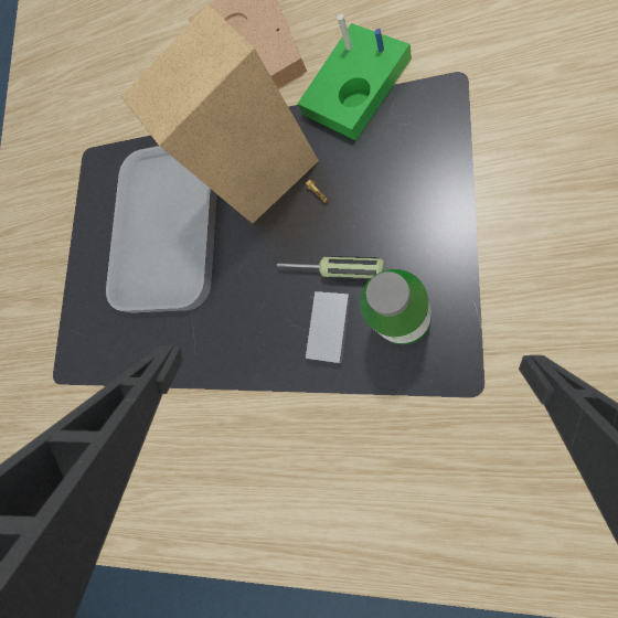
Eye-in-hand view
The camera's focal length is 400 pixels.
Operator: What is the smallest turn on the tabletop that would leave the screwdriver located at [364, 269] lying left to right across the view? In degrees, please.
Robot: 8
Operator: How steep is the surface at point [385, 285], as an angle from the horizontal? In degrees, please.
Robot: 0
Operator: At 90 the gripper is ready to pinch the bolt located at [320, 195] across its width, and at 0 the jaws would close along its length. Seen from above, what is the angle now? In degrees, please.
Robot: 50
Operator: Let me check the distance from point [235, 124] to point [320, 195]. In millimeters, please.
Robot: 123
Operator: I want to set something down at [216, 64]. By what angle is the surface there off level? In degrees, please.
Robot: 0
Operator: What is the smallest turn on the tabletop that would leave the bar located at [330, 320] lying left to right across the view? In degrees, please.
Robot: 81
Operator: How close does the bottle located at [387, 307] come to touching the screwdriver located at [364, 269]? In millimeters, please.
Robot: 15
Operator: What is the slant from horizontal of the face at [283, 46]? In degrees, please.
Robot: 0
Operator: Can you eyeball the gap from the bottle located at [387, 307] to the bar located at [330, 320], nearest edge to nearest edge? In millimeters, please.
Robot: 27
